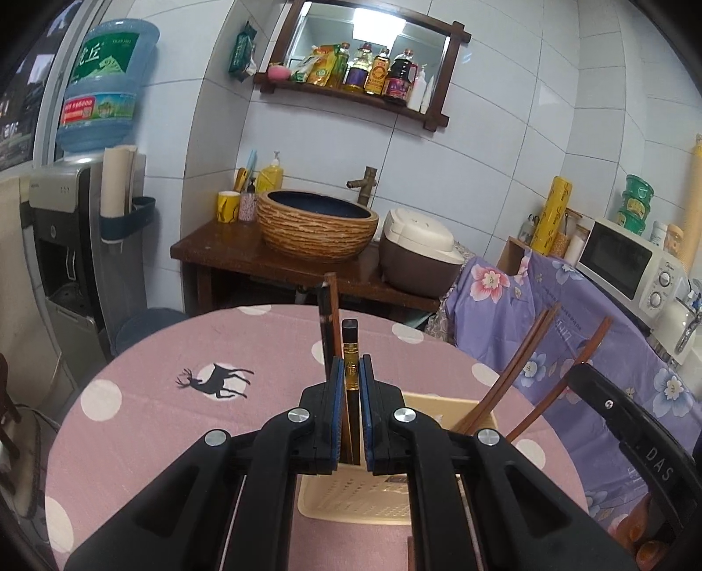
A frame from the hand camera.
- Let me know the depth of the basket seen at (351, 496). Round it. Tell me briefly.
- Somewhere near 16cm.
- Let me know the depth of the spot at pixel (255, 313). Round it. Tell me briefly.
- Somewhere near 48cm.
- Let me know the depth of the spot at pixel (517, 190). Round it. Tell me briefly.
- Somewhere near 103cm.
